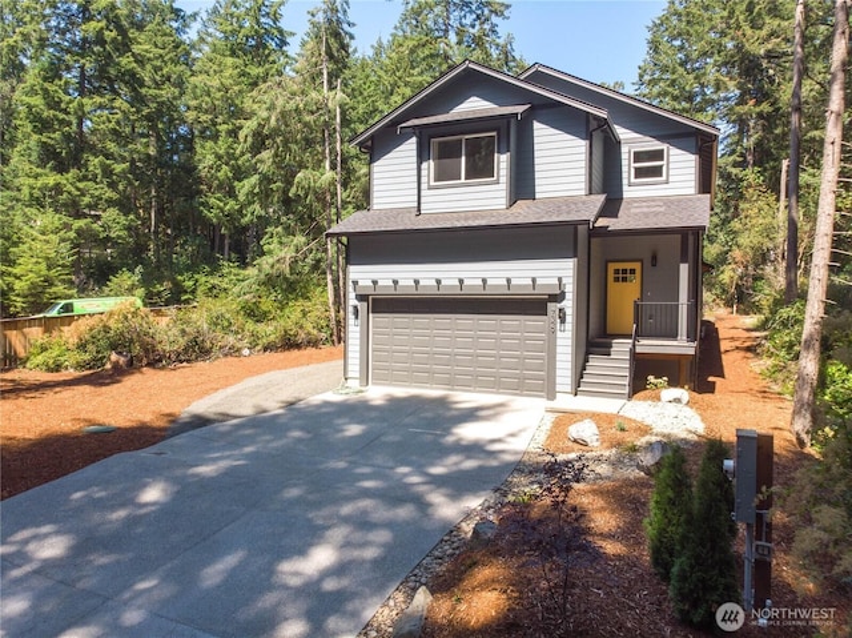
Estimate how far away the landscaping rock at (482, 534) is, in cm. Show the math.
Edges: (488, 519), (478, 545)
True span ≈ 26.5 cm
Span in the image = √((488 - 478)² + (545 - 519)²) = 28 px
Focal length ≈ 510 px
Distance from the camera = focal length · true span / span in the image = 510 · 26.5 / 28 = 482.7 cm
